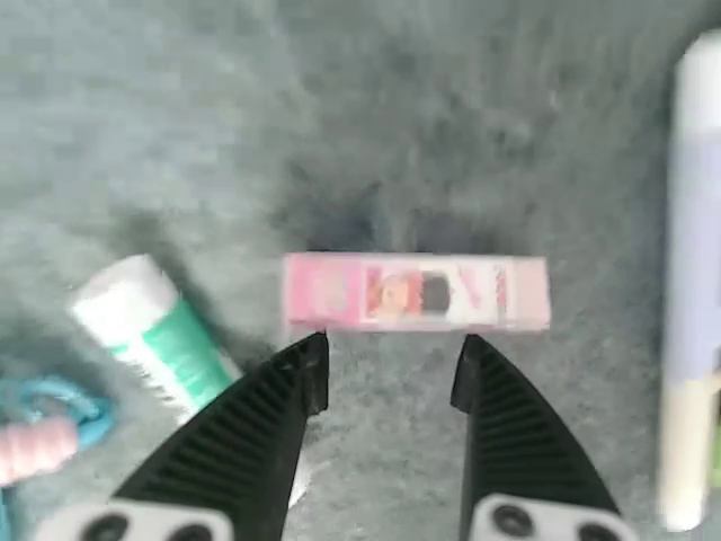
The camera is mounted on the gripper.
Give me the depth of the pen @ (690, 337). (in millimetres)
Roughly 132 millimetres
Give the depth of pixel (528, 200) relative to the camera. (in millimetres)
Roughly 117 millimetres
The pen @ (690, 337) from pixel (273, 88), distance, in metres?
Roughly 0.119 metres
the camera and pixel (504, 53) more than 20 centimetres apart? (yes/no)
No
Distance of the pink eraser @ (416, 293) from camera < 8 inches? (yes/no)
Yes
